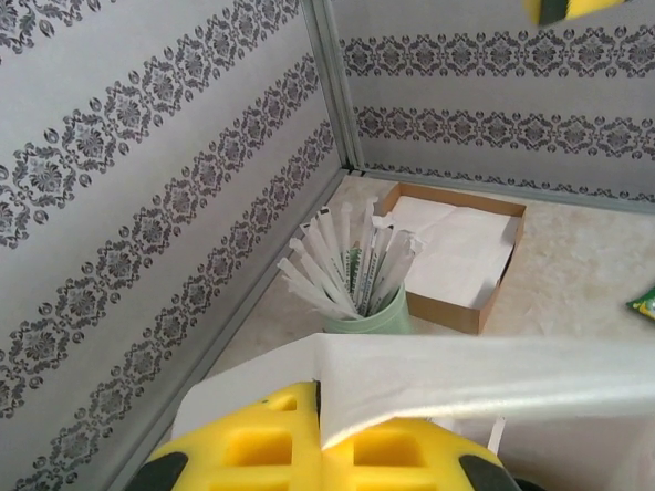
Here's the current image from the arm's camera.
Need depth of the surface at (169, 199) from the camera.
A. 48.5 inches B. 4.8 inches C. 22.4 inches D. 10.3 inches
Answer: C
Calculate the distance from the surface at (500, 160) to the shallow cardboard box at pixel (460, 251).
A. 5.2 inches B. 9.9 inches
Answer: B
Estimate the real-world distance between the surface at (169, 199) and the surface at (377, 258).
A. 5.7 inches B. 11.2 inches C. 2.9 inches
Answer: B
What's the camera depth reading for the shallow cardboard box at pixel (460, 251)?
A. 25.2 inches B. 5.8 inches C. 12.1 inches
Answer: A
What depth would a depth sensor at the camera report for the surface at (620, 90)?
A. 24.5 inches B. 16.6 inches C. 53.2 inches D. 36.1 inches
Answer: A
